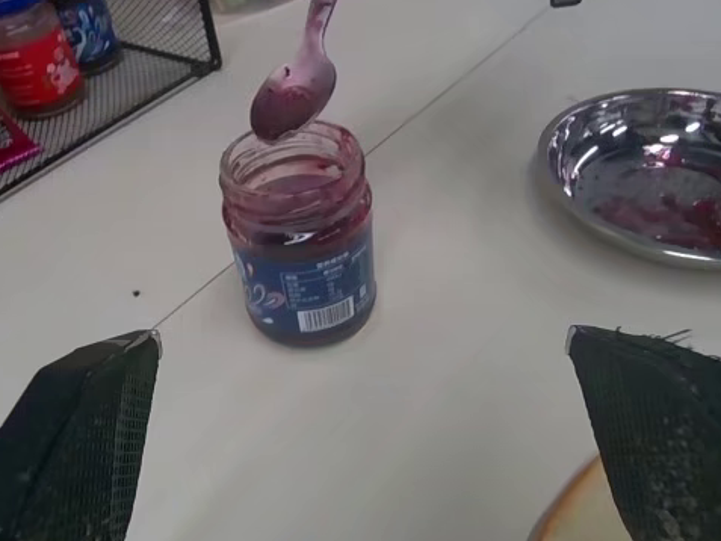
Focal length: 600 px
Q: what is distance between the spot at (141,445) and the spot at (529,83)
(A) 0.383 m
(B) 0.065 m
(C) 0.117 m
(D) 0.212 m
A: (A) 0.383 m
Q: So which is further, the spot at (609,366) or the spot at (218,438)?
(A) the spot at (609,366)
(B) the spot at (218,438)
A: (B) the spot at (218,438)
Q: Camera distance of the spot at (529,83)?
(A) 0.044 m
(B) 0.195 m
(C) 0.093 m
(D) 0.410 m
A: (D) 0.410 m
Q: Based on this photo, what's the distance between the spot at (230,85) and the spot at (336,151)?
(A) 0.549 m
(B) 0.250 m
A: (B) 0.250 m
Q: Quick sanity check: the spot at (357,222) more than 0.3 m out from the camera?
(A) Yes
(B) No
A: (B) No
